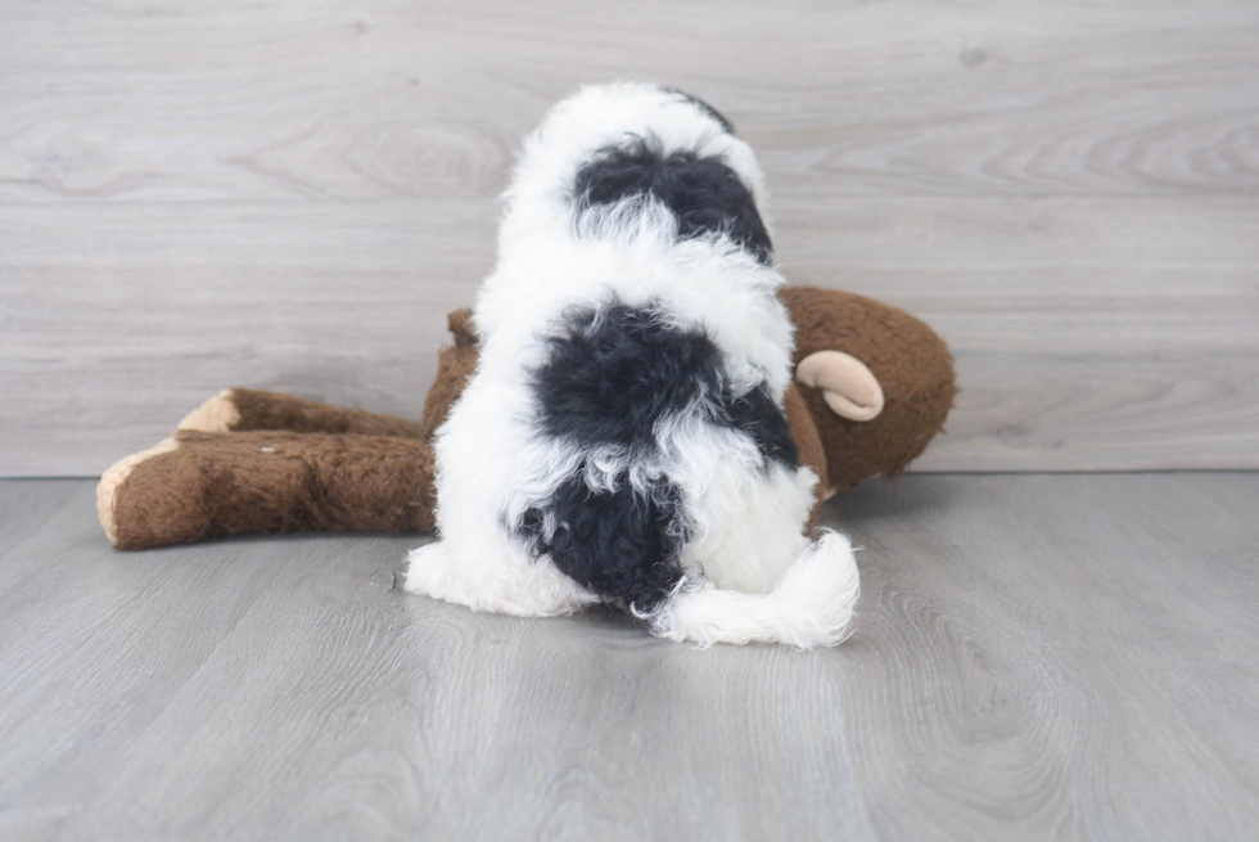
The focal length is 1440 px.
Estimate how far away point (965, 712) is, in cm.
58.8
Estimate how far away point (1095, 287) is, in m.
0.921
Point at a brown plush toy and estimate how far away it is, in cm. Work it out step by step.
Position in the image: (392, 460)
Edges: (96, 492), (951, 370)
Span in the image = sqrt((951 - 96)**2 + (492 - 370)**2) = 864 px
Actual span ~ 47.6 cm
Depth = focal length * actual span / span in the image = 1440 * 47.6 / 864 = 79.3 cm
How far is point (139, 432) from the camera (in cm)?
94.2
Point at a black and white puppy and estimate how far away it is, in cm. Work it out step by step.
Position in the image: (633, 392)
Edges: (614, 88), (653, 631)
Span in the image = sqrt((653 - 614)**2 + (631 - 88)**2) = 544 px
Actual span ~ 25.0 cm
Depth = focal length * actual span / span in the image = 1440 * 25.0 / 544 = 66.2 cm
